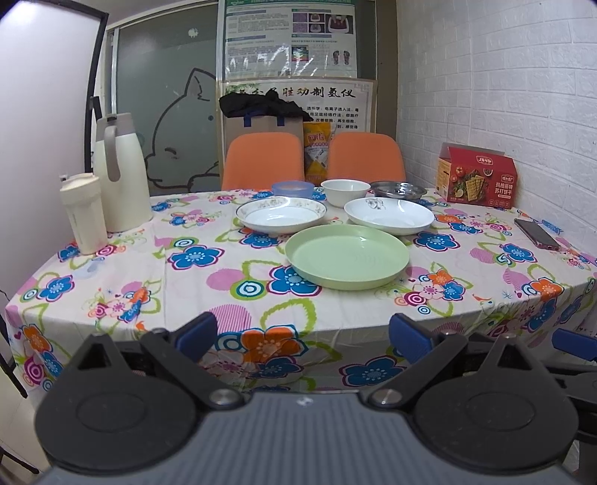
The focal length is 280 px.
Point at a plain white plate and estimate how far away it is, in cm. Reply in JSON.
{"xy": [390, 215], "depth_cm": 58.1}
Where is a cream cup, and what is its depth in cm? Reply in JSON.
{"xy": [83, 213], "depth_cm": 38.3}
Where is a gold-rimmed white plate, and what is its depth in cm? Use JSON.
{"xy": [282, 215], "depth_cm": 57.2}
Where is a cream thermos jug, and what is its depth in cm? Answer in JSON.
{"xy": [119, 174], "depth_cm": 44.6}
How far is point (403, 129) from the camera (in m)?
1.48
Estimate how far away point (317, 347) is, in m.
0.28
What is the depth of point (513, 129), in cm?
62.7
